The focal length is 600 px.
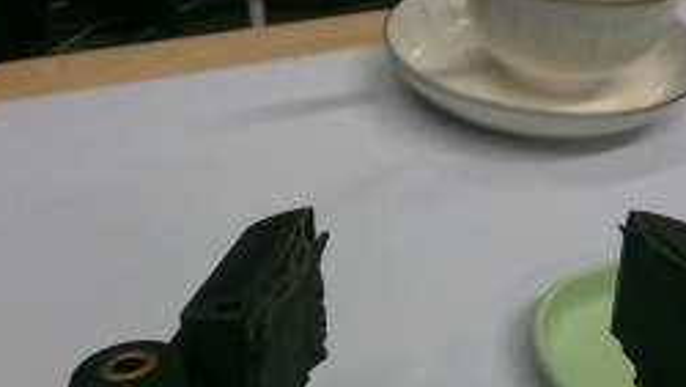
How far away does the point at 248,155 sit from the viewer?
1.023 ft

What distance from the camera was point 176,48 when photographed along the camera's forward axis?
1.485 ft

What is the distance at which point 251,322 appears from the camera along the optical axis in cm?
7.3

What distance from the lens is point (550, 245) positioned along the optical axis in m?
0.249

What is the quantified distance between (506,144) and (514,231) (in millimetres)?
69

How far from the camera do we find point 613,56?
0.289m

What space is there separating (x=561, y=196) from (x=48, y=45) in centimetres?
184.1

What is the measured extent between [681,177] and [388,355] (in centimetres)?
18.2

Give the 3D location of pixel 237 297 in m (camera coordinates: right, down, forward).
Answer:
(-0.013, 0.013, 0.077)

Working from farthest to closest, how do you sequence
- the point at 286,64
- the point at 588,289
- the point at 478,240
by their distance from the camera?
the point at 286,64 → the point at 478,240 → the point at 588,289

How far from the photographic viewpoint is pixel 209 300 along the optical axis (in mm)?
77

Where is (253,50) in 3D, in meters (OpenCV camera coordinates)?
(-0.062, -0.102, 0.447)

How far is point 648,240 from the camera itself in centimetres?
8.8

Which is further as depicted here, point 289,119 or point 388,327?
point 289,119

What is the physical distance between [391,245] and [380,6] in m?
1.909

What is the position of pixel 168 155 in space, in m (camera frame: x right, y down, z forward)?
(-0.086, -0.019, 0.314)

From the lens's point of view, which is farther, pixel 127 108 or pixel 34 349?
pixel 127 108

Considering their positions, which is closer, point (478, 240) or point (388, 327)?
point (388, 327)

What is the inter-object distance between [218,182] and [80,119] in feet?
0.334

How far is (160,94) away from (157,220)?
0.373 ft

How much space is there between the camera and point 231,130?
12.95 inches

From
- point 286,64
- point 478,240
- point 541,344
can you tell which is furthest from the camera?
point 286,64

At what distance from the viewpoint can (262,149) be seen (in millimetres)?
314
